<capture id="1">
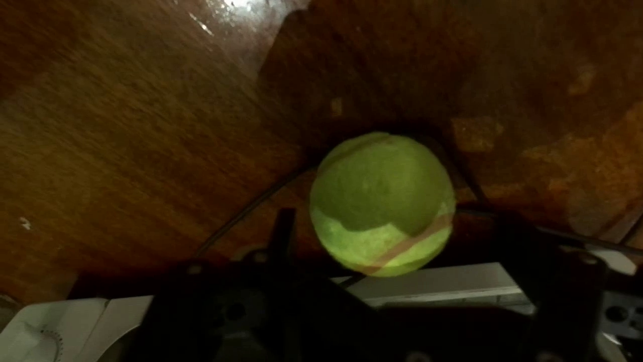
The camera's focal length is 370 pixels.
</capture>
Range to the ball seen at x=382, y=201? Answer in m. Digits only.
0.140
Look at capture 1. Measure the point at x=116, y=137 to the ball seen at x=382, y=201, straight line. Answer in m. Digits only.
0.134
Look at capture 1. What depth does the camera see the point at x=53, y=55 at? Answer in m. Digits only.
0.154
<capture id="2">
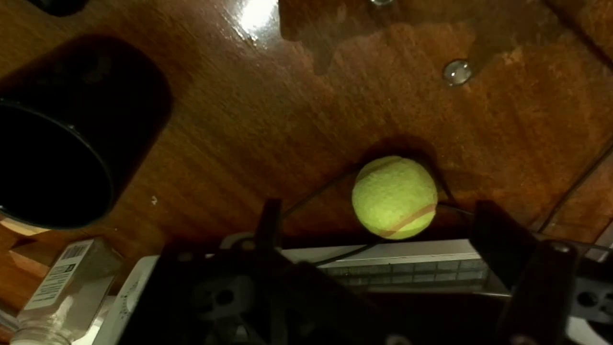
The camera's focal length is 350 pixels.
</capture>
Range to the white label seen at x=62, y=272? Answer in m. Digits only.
0.315
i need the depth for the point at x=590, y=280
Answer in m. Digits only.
0.110
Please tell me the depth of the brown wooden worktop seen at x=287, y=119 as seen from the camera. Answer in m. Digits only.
0.267
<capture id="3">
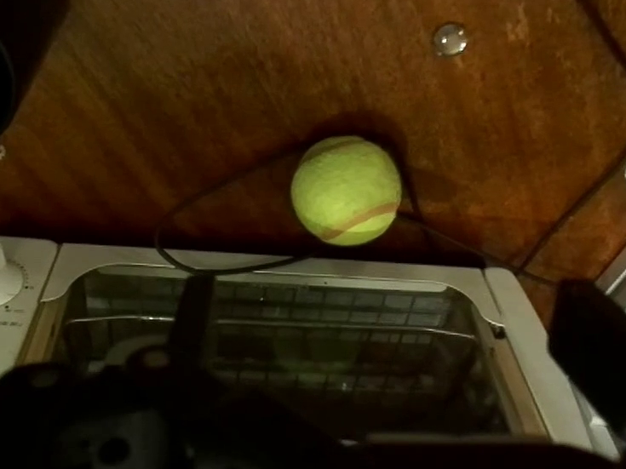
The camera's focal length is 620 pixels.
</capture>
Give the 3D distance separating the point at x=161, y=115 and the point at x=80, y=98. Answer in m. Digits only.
0.047
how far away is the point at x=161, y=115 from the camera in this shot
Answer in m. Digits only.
0.361
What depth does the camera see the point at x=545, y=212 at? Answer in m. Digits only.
0.439
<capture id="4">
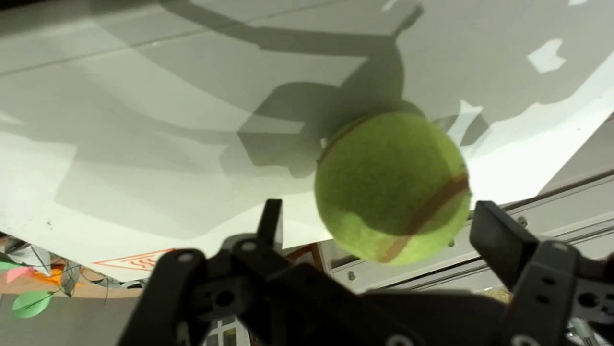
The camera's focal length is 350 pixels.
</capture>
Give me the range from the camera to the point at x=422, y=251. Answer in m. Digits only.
0.141
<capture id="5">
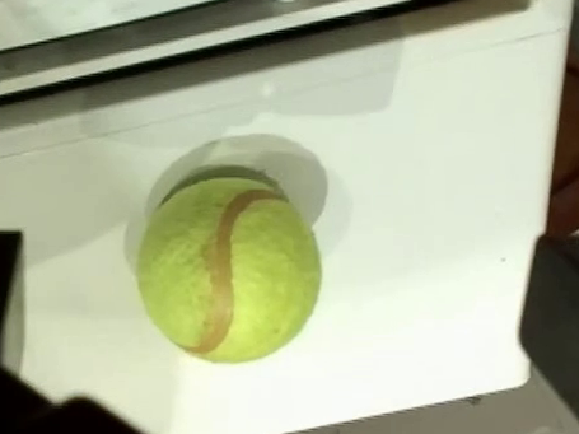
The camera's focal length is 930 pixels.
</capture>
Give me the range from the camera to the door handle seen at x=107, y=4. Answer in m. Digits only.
0.290
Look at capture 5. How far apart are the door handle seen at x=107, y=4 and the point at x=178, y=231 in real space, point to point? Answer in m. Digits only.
0.079
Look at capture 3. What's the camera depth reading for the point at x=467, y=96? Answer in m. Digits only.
0.373
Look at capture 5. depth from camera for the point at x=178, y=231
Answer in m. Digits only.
0.315
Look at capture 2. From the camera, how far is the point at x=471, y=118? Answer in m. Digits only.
0.266
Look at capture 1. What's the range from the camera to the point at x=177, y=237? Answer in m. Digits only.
0.230
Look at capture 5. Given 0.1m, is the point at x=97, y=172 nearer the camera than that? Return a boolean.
false
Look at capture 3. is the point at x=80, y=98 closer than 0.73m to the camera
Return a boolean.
true
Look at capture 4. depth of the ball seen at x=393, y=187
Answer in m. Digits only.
0.132
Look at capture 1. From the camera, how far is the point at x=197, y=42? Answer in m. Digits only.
0.151
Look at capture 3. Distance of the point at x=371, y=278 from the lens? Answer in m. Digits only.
0.412
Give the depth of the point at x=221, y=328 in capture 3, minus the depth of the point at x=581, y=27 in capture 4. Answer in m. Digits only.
0.272
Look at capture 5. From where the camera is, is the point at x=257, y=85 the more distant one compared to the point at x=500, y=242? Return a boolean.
false
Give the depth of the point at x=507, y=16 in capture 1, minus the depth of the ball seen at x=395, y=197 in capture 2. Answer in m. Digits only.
-0.099
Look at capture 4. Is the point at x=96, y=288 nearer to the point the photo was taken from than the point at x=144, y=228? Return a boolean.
false
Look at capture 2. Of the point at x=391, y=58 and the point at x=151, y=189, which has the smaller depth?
point at x=391, y=58
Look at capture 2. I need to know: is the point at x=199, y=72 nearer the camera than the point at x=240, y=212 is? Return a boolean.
true
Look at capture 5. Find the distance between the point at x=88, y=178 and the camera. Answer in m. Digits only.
0.329
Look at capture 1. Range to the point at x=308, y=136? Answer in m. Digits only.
0.182
